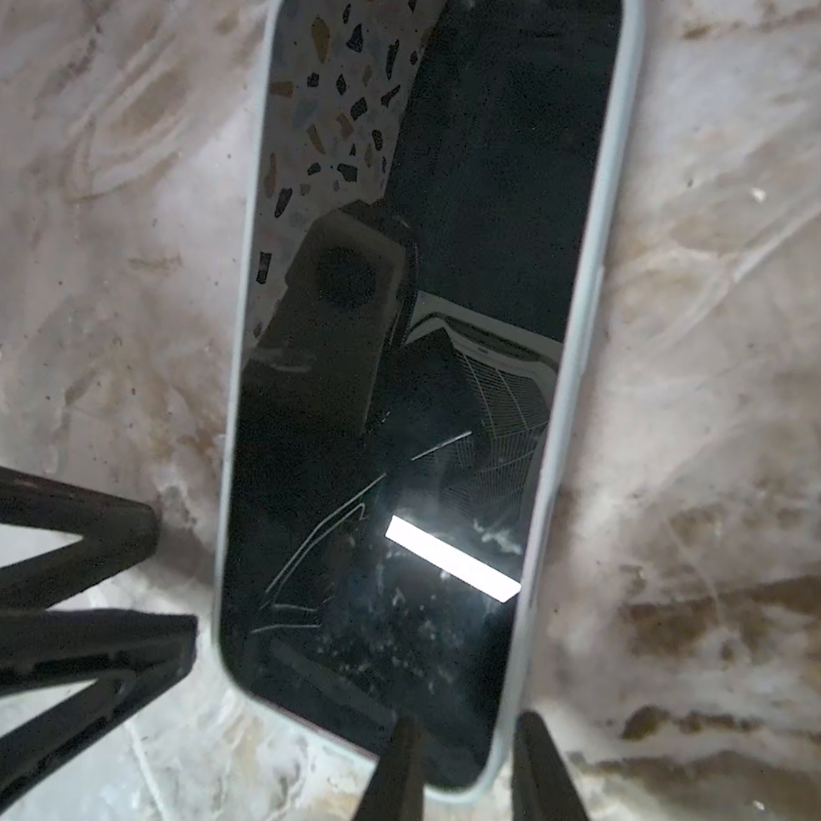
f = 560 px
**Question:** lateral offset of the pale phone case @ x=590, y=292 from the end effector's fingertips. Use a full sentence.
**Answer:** For the fingers to line up with the pale phone case, the hand should shift 0.9 inches to the right.

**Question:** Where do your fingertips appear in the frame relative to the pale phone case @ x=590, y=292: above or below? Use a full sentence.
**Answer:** In the frame, the fingertips are below the pale phone case @ x=590, y=292.

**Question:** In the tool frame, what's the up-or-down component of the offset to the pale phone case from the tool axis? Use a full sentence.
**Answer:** The gripper's vertical error to the pale phone case, expressed in its own frame, is 2.4 inches up.

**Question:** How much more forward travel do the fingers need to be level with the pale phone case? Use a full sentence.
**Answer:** For the fingertips to be even with the pale phone case, the arm must advance 1.5 inches.

